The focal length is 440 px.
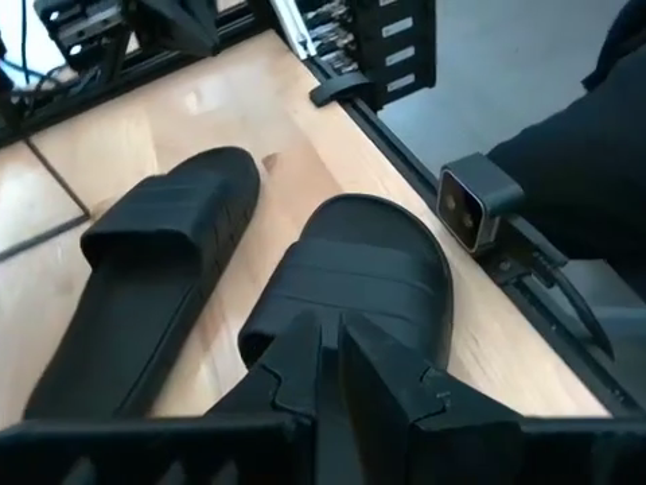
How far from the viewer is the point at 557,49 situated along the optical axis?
1974 mm

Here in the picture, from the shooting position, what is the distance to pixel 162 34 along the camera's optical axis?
1.044ft

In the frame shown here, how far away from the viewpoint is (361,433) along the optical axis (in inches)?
3.33

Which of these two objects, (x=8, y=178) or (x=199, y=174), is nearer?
(x=199, y=174)

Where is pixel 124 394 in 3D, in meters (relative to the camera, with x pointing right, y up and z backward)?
(-0.117, -0.089, -0.246)

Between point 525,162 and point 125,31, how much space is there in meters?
0.568

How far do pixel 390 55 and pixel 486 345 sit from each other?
21.16 inches

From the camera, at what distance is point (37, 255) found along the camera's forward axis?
38.4 centimetres

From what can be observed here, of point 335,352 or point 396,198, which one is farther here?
point 396,198

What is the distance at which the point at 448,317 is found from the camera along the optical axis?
235mm

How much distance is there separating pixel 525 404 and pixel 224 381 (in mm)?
167

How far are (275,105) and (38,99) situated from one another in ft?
1.201

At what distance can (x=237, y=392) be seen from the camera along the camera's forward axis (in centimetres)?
6.4

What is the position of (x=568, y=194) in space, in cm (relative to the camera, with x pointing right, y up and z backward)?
(33.4, 6.5, -62.2)

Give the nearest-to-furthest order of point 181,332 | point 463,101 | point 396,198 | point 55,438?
point 55,438, point 181,332, point 396,198, point 463,101

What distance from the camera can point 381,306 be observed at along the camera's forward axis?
0.685 feet

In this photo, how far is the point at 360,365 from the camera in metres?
0.083

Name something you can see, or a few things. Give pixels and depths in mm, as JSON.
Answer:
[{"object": "near-edge slide", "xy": [365, 282], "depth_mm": 221}]
